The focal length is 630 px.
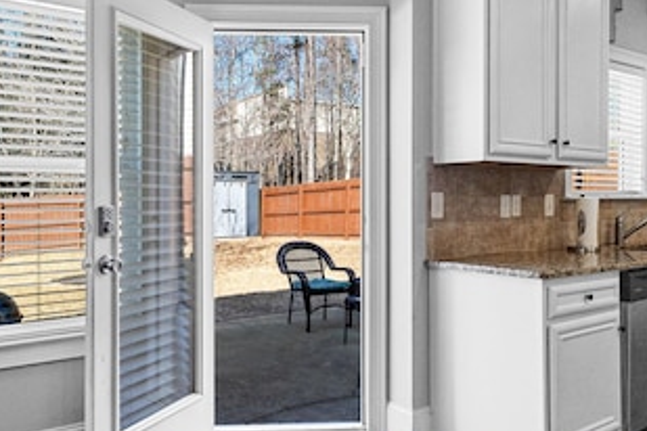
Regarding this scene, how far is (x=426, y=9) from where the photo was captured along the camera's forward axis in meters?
3.09

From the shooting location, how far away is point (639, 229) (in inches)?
164

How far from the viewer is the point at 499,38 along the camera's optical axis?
115 inches

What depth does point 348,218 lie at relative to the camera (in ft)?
26.7

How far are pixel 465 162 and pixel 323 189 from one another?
17.9 ft

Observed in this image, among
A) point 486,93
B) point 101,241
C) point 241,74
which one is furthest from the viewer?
point 241,74

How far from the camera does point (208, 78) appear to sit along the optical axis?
302cm

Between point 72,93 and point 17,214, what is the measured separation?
59 cm

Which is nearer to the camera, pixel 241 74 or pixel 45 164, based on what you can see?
pixel 45 164

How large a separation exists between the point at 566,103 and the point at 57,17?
2.49 metres

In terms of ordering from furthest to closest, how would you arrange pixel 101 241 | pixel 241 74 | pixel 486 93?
1. pixel 241 74
2. pixel 486 93
3. pixel 101 241

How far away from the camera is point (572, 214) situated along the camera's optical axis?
3.94 meters

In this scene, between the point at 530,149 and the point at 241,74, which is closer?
the point at 530,149

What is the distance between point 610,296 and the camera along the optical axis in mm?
2974

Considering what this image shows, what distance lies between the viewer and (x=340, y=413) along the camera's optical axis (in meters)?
3.69

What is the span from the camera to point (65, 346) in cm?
276

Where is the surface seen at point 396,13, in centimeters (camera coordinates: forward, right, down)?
(312, 36, -101)

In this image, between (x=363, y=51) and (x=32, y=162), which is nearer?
(x=32, y=162)

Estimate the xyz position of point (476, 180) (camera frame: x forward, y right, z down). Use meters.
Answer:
(3.39, 0.81, -0.19)

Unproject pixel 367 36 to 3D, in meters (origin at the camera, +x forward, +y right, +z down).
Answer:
(3.14, 0.22, -0.90)

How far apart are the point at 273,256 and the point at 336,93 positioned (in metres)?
2.36

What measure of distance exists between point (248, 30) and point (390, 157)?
3.15 ft

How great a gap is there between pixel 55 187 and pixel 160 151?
1.60ft
